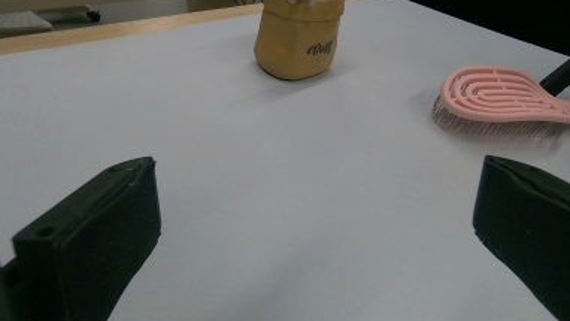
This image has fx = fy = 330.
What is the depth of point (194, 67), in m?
0.326
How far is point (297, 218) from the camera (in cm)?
19.5
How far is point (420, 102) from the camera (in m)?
0.324
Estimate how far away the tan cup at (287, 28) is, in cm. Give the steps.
Real size ≈ 7.5 cm
Opposite edges: (260, 23), (336, 37)
Size in the image = sqrt((336 - 260)^2 + (37 - 23)^2) = 77 px
Distance from the camera = focal length * real size / size in the image = 330 * 7.5 / 77 = 32.1 cm
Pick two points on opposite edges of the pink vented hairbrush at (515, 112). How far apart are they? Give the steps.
Real size ≈ 6.5 cm
Opposite edges: (514, 136), (517, 68)
Size in the image = sqrt((517 - 514)^2 + (136 - 68)^2) = 68 px
